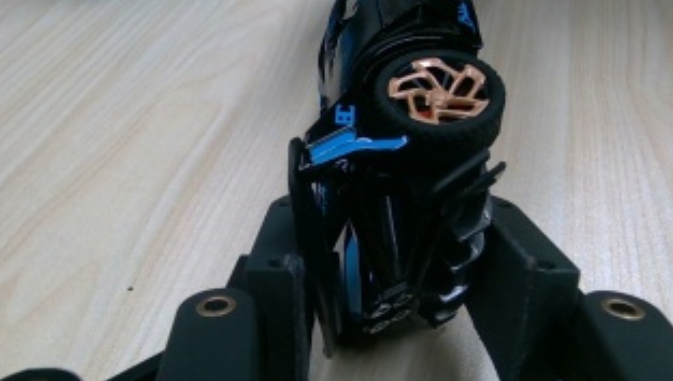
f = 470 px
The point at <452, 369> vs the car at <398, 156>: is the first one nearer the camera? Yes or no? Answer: No.
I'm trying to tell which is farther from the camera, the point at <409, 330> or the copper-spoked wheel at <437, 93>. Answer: The point at <409, 330>.
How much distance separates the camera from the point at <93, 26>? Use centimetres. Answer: About 22.6 cm.
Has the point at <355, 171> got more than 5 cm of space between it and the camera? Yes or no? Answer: Yes.
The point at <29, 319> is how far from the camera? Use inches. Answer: About 5.2 in.
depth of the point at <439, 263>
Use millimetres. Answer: About 75 mm.
